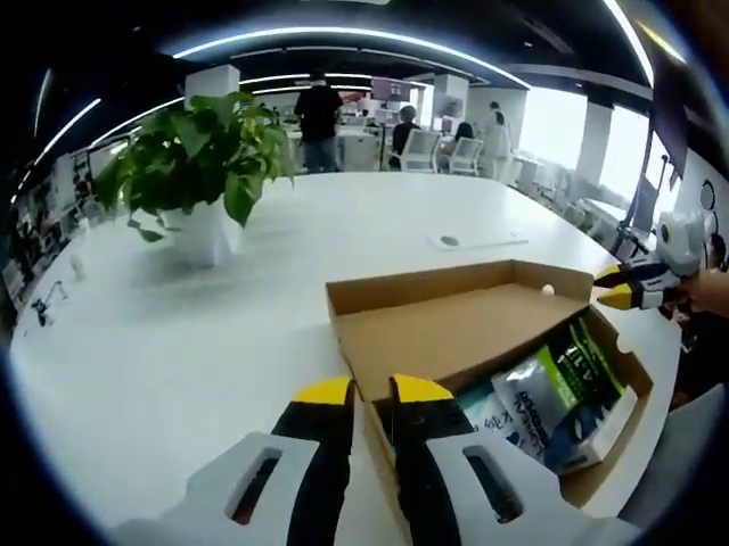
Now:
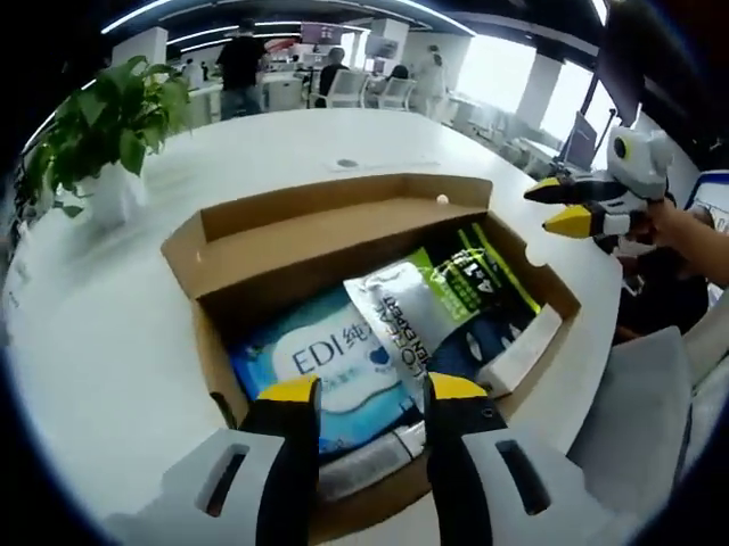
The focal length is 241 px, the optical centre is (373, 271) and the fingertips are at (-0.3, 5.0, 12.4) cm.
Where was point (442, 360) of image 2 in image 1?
[555, 440]
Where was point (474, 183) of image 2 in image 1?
[577, 276]
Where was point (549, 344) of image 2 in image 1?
[628, 419]
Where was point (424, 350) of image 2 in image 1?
[545, 434]
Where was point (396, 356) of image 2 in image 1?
[527, 439]
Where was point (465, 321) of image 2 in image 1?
[573, 407]
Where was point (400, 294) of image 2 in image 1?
[531, 388]
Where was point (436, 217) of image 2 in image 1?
[556, 317]
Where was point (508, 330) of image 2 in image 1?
[600, 411]
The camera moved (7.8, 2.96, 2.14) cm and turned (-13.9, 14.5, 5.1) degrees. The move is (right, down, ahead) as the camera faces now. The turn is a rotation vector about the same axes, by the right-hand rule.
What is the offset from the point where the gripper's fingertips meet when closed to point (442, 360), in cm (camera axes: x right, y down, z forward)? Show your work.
In image 1: (555, 440)
Lens distortion: too large to triangulate
Depth ≈ 16.4 cm
Right of the camera ≈ 5.1 cm
Down from the camera ≈ 6.6 cm
From the fingertips = (right, down, depth) - fingertips = (5.1, 6.6, 16.4) - (-0.3, 5.0, 12.4) = (5.4, 1.6, 4.0) cm
If I closed now, would that point be between the fingertips? no
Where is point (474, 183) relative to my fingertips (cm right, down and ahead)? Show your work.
In image 1: (577, 276)
Lens distortion: too large to triangulate
Depth ≈ 26.5 cm
Right of the camera ≈ 12.5 cm
Down from the camera ≈ -10.8 cm
From the fingertips = (right, down, depth) - fingertips = (12.5, -10.8, 26.5) - (-0.3, 5.0, 12.4) = (12.8, -15.8, 14.1) cm
If I closed now, would that point be between the fingertips? no
